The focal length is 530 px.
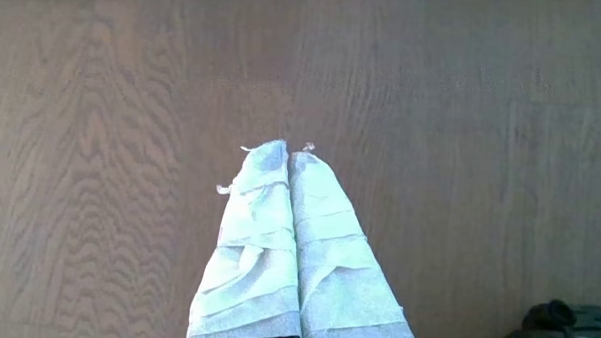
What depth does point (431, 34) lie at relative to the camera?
27.28 inches

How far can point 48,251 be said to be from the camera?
60.9cm

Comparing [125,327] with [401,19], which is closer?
[125,327]

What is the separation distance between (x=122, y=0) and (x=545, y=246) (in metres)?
0.607

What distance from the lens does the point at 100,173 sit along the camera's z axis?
62.7cm

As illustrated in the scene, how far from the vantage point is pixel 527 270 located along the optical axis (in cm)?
67.5

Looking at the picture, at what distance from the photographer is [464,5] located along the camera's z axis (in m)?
0.701

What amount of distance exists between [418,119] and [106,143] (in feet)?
1.273

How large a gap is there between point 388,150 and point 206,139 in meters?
0.226

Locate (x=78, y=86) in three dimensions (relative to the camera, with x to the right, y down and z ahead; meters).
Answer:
(-0.279, -0.104, 0.635)

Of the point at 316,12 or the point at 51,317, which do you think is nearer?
the point at 51,317

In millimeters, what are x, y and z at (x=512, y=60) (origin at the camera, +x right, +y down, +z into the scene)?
(260, -135, 700)

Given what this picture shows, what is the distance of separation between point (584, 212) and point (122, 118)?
579mm

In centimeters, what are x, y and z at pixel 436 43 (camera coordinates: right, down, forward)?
(16.7, -15.7, 69.3)

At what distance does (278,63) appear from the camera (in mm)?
669

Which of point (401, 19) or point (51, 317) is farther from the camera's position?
point (401, 19)

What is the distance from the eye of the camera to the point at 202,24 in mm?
663

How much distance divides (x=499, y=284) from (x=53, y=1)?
657 millimetres

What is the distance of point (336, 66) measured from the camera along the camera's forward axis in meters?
0.677

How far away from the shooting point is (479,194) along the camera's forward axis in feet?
2.227

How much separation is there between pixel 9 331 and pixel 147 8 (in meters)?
0.436
